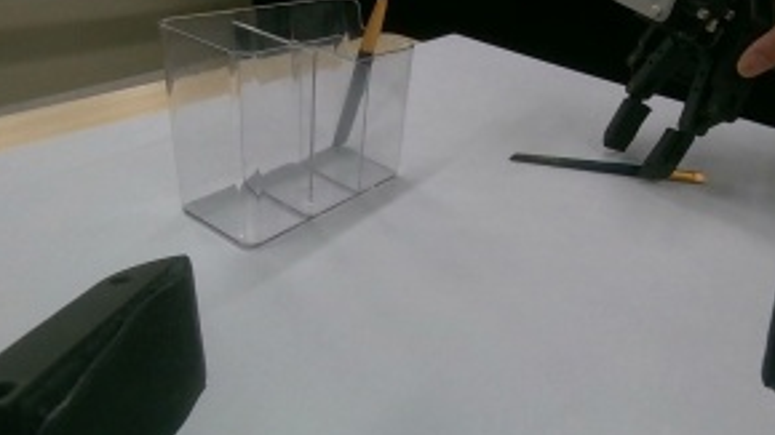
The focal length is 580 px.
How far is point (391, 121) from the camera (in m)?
0.348
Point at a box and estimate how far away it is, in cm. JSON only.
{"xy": [284, 105], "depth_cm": 27.1}
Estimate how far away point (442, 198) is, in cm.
36.5
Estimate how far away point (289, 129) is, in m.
0.281
